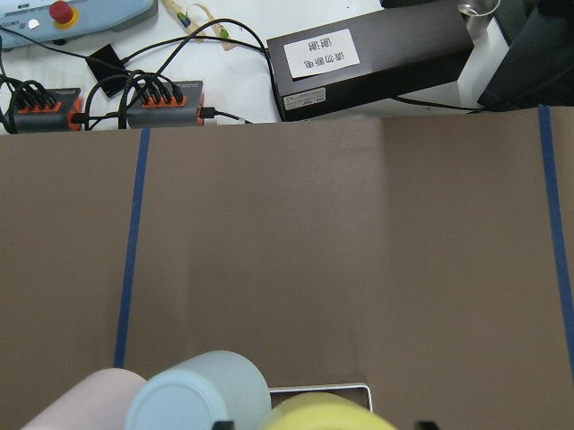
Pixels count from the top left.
Prompt: Range to the cup at pixel x=314, y=414? I need it in cm. A rough figure will do. Answer in JSON.
Response: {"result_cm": 16}

Prompt: What's the depth to pixel x=227, y=313? I need it in cm. A rough figure will do. Answer in JSON.
Response: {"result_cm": 38}

Prompt: How far away does pixel x=53, y=193 sit from the point where this was shot? I need it in cm. A rough figure will do. Answer in JSON.
Response: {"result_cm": 44}

Prompt: In the actual world, the cup at pixel x=314, y=414 is how far from pixel x=203, y=219? I need it in cm. A rough figure will do. Answer in JSON.
Response: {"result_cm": 28}

Prompt: I want the one farther from the camera, pixel x=432, y=381 or pixel x=65, y=269. Answer in JSON.
Response: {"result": "pixel x=65, y=269"}

Prompt: what depth is pixel x=197, y=55 at
I need it in cm. A rough figure will do. Answer in JSON.
Response: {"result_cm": 58}

Prompt: What is the depth value of pixel x=3, y=100? I need it in cm. A rough figure will do. Answer in JSON.
Response: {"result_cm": 59}

Prompt: Tell me the distance from the viewpoint to pixel x=203, y=219. I need it in cm. A rough figure will do. Answer in JSON.
Response: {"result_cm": 41}

